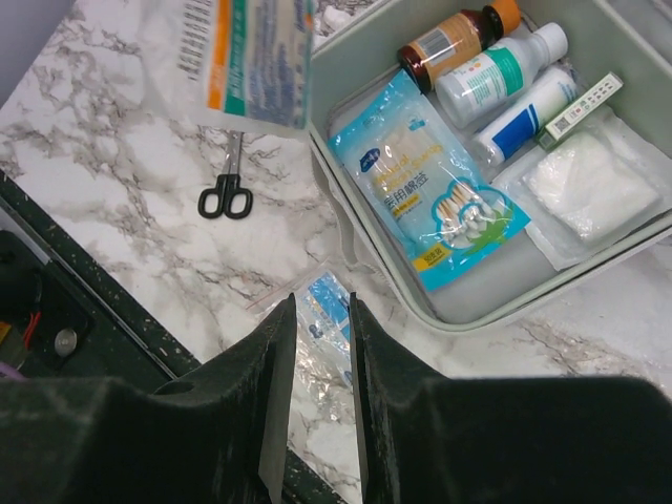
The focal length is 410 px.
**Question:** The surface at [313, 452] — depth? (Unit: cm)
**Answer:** The surface at [313, 452] sits about 34.9 cm away.

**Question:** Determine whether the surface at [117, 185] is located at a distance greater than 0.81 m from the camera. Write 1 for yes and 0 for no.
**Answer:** 0

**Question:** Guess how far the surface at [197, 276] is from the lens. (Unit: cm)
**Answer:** Its depth is about 41.8 cm.

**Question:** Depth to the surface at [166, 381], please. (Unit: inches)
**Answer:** About 16.0 in.

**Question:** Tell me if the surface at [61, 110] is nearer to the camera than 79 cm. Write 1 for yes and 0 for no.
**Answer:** 1

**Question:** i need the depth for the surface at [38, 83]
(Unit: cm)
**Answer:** Somewhere near 55.5 cm.

